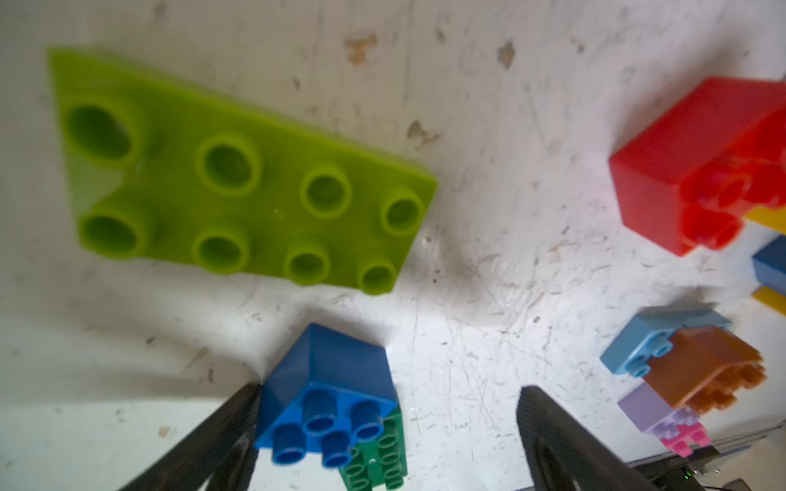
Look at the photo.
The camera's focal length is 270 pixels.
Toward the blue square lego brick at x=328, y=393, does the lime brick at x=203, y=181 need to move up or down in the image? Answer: Down
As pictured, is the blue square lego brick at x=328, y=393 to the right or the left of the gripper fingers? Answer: Left
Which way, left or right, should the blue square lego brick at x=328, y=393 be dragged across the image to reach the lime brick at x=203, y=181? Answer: Left
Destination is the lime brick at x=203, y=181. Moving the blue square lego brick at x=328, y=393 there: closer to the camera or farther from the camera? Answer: Closer
